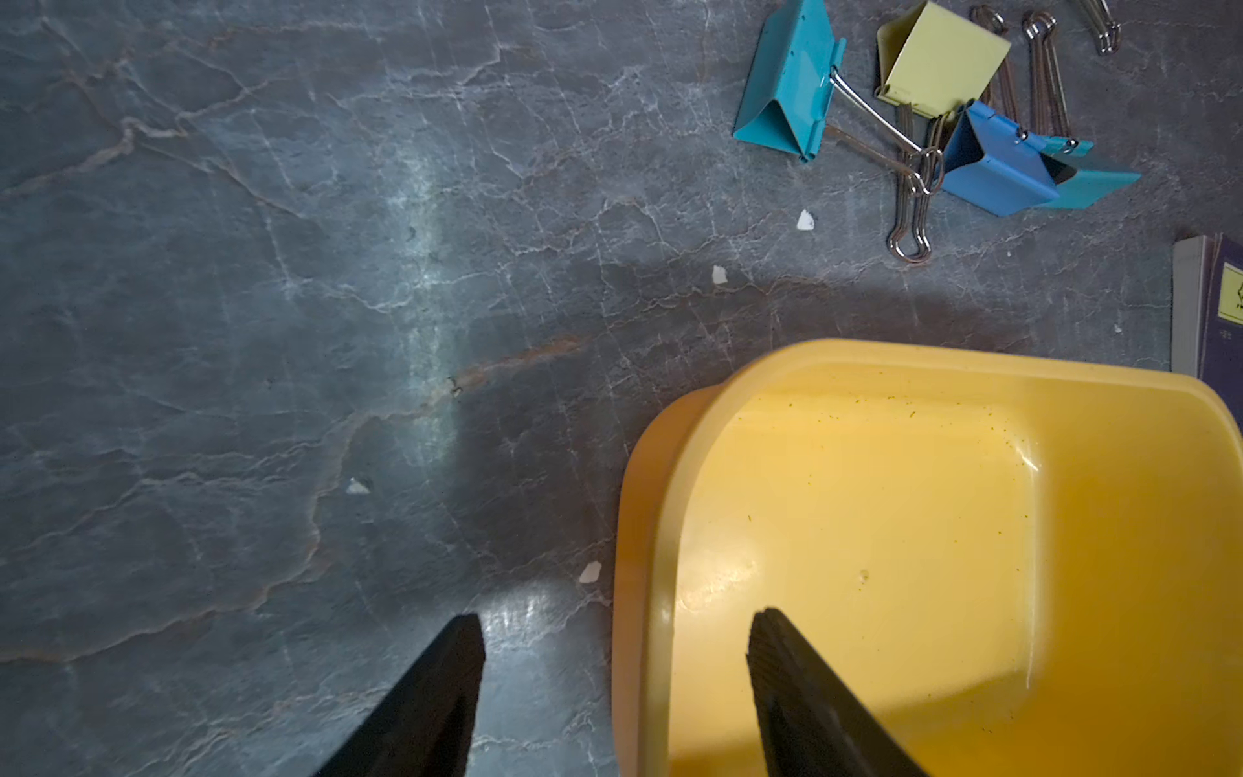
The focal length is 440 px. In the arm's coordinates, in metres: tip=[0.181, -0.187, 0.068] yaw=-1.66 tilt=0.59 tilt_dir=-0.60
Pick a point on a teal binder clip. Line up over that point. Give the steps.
Teal binder clip: at (796, 79)
Going straight down, the gripper lands at: (617, 630)
Error right in the picture ≈ 0.083 m
Error up in the picture ≈ 0.160 m
Picture right, in the arm's axes = (cos(yaw), sin(yaw)) = (cos(-1.66), sin(-1.66)) = (-0.089, -0.996)
Picture up, in the arm's axes = (-sin(yaw), cos(yaw)) = (0.996, -0.089)
Move = error right · picture right + error up · picture up = 0.083 · (-0.089, -0.996) + 0.160 · (0.996, -0.089) = (0.152, -0.097) m
Target = tip + move = (0.181, -0.187) + (0.152, -0.097) = (0.333, -0.284) m
Length of the move = √(0.152² + (-0.097)²) = 0.180 m
Lined up before the move (within 0.02 m)? 0.180 ≥ 0.02, so no
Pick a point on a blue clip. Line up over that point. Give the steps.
Blue clip: at (999, 176)
Going straight down, the gripper lands at: (617, 630)
Error right in the picture ≈ 0.191 m
Error up in the picture ≈ 0.141 m
Picture right, in the arm's axes = (cos(yaw), sin(yaw)) = (cos(-1.66), sin(-1.66)) = (-0.089, -0.996)
Picture up, in the arm's axes = (-sin(yaw), cos(yaw)) = (0.996, -0.089)
Move = error right · picture right + error up · picture up = 0.191 · (-0.089, -0.996) + 0.141 · (0.996, -0.089) = (0.123, -0.203) m
Target = tip + move = (0.181, -0.187) + (0.123, -0.203) = (0.304, -0.390) m
Length of the move = √(0.123² + (-0.203)²) = 0.237 m
Lined up before the move (within 0.02 m)? 0.237 ≥ 0.02, so no
